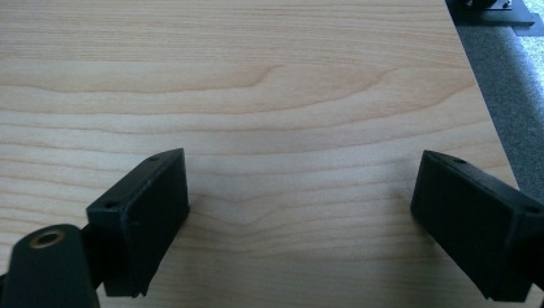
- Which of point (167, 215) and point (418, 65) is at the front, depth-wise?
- Point (167, 215).
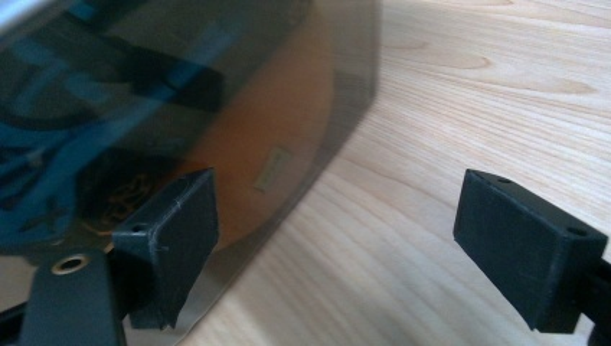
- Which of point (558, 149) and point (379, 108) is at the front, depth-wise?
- Point (558, 149).
